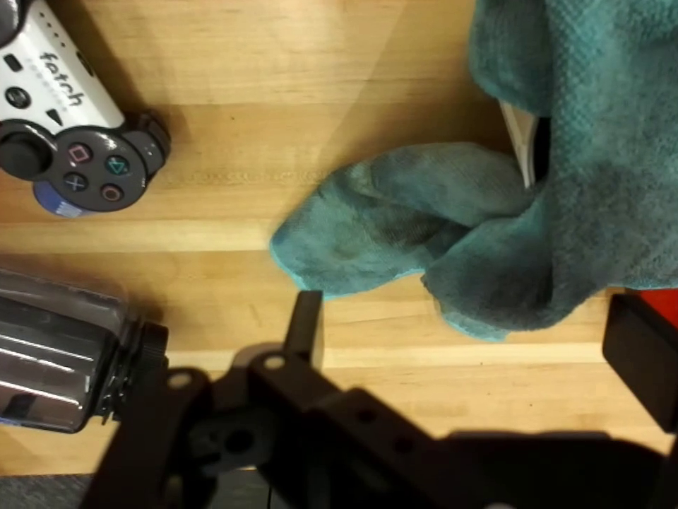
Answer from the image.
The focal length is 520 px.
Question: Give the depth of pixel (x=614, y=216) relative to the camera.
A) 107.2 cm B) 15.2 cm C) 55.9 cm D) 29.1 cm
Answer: B

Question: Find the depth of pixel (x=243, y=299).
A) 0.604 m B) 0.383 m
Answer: B

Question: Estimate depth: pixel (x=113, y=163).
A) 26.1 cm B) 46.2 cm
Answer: A

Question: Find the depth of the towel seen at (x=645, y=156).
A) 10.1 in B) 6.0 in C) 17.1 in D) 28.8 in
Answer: B

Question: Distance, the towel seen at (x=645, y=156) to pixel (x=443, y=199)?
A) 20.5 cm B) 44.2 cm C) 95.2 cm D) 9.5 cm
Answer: D

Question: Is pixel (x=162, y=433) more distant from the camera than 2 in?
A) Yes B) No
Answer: A

